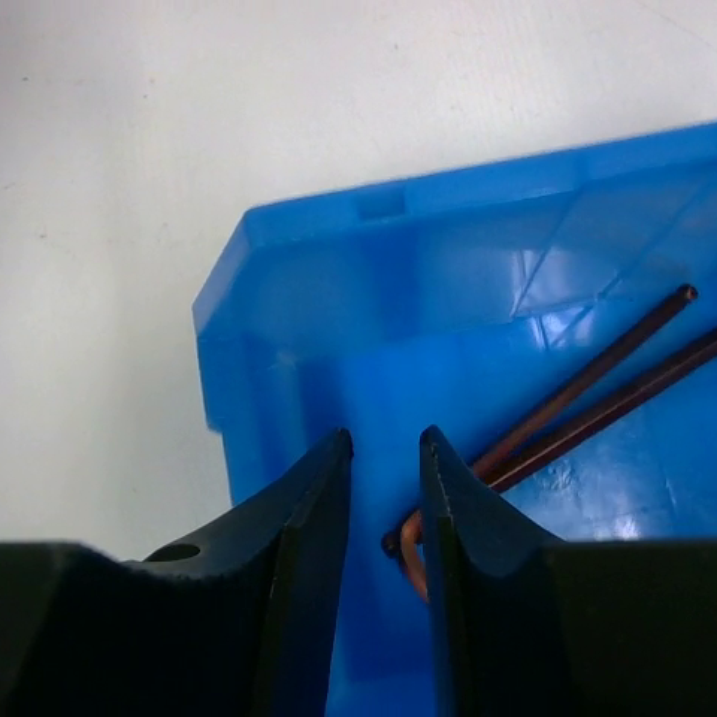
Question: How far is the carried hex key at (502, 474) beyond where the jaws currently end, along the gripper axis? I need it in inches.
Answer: about 1.2 inches

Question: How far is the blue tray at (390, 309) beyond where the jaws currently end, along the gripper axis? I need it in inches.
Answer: about 2.5 inches

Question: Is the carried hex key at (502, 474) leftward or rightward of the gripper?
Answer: right

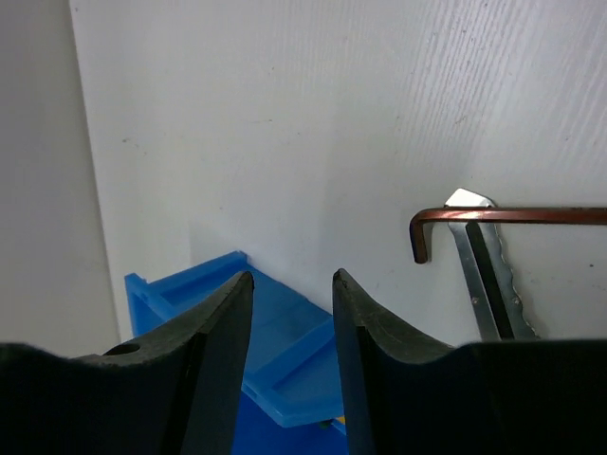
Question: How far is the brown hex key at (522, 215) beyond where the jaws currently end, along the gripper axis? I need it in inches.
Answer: about 2.2 inches

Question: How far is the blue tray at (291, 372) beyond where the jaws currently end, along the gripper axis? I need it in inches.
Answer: about 0.4 inches

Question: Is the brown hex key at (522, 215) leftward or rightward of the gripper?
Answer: right

